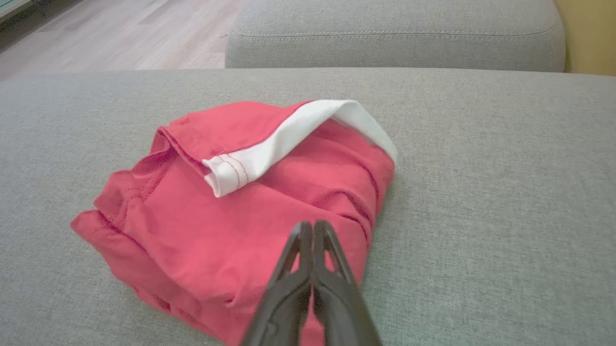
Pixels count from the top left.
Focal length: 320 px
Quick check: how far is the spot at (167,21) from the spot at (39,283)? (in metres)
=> 1.758 m
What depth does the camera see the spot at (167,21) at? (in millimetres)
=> 1671 mm
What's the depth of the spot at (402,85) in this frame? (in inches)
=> 13.0 in
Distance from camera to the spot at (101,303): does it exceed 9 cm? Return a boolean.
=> true
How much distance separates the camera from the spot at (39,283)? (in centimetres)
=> 21.0 cm
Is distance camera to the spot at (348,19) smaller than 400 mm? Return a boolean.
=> false
